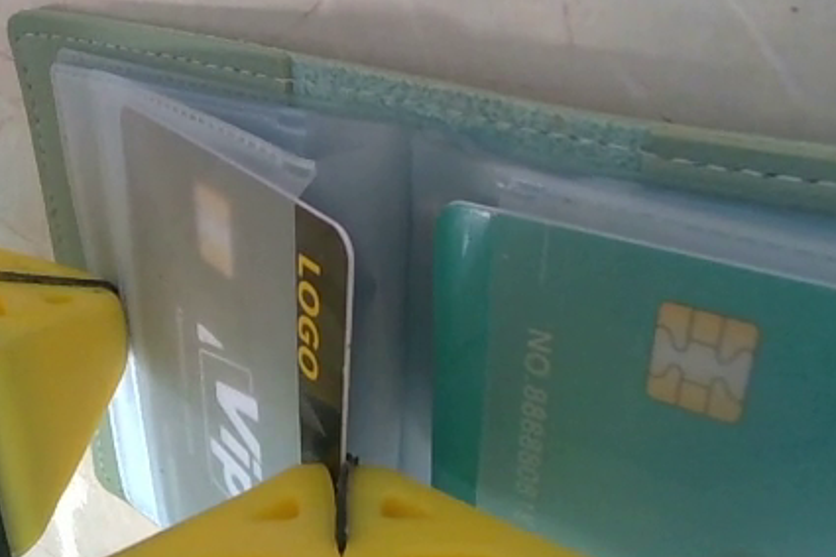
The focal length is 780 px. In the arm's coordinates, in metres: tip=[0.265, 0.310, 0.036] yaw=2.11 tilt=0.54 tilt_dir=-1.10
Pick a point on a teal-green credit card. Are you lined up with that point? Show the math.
Teal-green credit card: pixel (734, 432)
Going straight down, the gripper lands at: (380, 461)
Error right in the image: about 0.037 m
Error up in the image: about 0.023 m
Image right, in the arm's axes = (cos(yaw), sin(yaw)) = (cos(2.11), sin(2.11)) = (-0.513, 0.858)
Image up, in the arm's axes = (-sin(yaw), cos(yaw)) = (-0.858, -0.513)
Move = error right * image right + error up * image up = 0.037 * (-0.513, 0.858) + 0.023 * (-0.858, -0.513) = (-0.039, 0.020) m
New position = tip + move = (0.265, 0.310) + (-0.039, 0.020) = (0.226, 0.330) m
Length of the move = sqrt((-0.039)^2 + 0.020^2) = 0.044 m
Lined up (within 0.02 m)? 0.044 >= 0.02, so no
